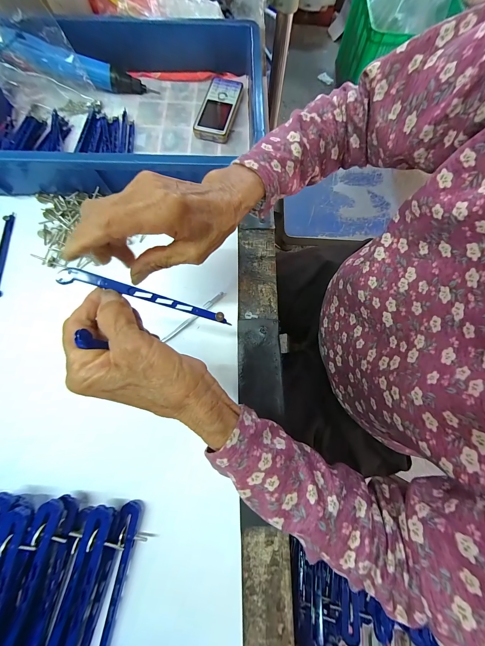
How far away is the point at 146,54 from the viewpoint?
0.40 meters

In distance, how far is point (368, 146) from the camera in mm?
232

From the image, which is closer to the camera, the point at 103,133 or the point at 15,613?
the point at 15,613

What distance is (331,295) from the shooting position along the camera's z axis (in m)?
0.33

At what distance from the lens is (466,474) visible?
15.9 cm

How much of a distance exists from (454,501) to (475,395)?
0.08 metres

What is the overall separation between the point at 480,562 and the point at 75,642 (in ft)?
1.08

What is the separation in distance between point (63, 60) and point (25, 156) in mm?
218

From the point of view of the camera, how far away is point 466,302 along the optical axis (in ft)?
0.55

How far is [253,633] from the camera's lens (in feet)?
0.81

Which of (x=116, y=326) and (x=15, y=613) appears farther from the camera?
(x=15, y=613)

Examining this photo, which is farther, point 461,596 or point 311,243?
point 311,243

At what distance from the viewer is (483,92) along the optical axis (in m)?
0.14

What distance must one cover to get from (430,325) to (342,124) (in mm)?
216

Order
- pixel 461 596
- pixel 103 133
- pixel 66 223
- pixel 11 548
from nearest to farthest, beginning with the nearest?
pixel 461 596
pixel 11 548
pixel 66 223
pixel 103 133

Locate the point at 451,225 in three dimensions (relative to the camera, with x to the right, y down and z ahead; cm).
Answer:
(15.5, -7.2, 16.5)

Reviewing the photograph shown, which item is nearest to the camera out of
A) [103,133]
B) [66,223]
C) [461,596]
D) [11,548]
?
[461,596]

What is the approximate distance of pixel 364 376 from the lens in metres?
0.25

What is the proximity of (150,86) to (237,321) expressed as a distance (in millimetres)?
464

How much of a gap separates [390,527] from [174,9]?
2.483 ft

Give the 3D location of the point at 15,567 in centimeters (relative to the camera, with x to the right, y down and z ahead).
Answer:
(-19.2, 20.6, 22.9)

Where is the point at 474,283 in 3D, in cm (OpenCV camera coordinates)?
(16.7, -2.9, 16.2)

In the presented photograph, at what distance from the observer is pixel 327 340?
1.072 ft
